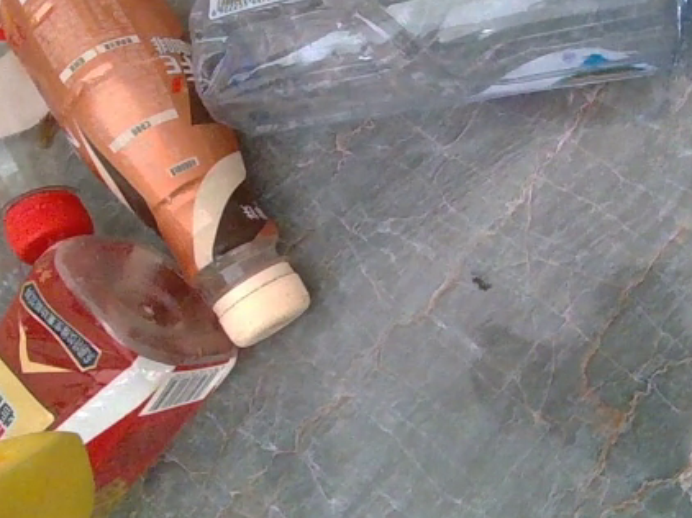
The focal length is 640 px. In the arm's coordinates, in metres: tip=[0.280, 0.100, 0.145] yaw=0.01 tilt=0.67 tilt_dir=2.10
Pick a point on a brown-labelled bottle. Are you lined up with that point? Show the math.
Brown-labelled bottle: at (89, 20)
Where the gripper would land if lowered vertically: (551, 369)
Error right in the image ≈ -0.147 m
Error up in the image ≈ 0.121 m
Image right, in the arm's axes = (cos(yaw), sin(yaw)) = (cos(0.01), sin(0.01)) = (1.000, 0.010)
Image up, in the arm's axes = (-sin(yaw), cos(yaw)) = (-0.010, 1.000)
Move = error right * image right + error up * image up = -0.147 * (1.000, 0.010) + 0.121 * (-0.010, 1.000) = (-0.148, 0.120) m
Goal = tip + move = (0.280, 0.100) + (-0.148, 0.120) = (0.132, 0.220) m
Distance to move = sqrt((-0.148)^2 + 0.120^2) = 0.191 m
Lined up (within 0.02 m)? 0.191 >= 0.02, so no
